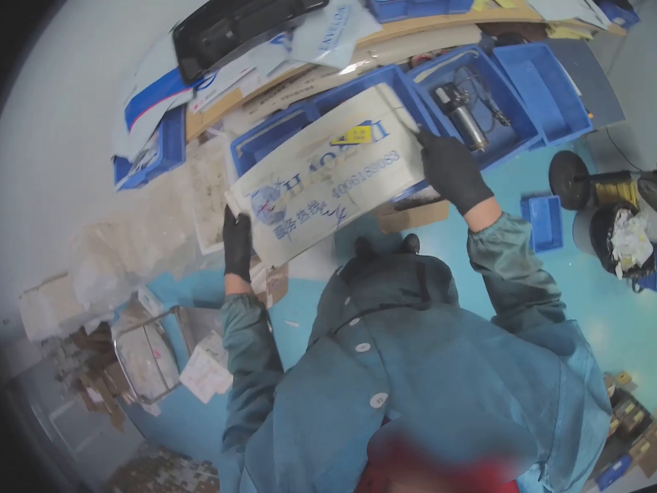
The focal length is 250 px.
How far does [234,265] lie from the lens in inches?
17.77

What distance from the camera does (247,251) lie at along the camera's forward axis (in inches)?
18.43

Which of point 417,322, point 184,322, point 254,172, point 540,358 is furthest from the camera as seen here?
point 184,322

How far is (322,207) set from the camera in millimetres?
452

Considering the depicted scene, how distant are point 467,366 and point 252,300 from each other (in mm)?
360

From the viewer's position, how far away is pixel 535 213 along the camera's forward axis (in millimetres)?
1078

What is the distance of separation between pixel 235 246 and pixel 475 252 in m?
0.407

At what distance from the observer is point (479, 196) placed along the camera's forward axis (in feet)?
0.916

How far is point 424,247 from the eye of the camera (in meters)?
1.301

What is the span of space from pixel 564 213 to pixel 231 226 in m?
1.663

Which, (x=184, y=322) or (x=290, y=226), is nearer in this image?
(x=290, y=226)

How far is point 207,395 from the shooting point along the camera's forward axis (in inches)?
36.95

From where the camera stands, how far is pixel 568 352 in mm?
144

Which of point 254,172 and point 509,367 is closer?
point 509,367

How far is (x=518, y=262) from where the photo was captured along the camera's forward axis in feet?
0.866

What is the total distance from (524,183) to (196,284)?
7.460 ft

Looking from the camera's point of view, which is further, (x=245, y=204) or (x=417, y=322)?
(x=245, y=204)

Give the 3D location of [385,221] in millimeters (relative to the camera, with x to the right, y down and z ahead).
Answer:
(253, -113, 1100)

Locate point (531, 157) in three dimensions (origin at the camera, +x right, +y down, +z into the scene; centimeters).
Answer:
(118.1, -54.7, 107.1)

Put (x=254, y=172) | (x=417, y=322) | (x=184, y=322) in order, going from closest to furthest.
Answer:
(x=417, y=322) < (x=254, y=172) < (x=184, y=322)

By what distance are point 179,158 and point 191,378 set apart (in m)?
0.941

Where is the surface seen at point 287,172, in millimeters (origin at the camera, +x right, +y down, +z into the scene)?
(-79, -135, 453)

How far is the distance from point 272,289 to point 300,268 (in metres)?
0.226
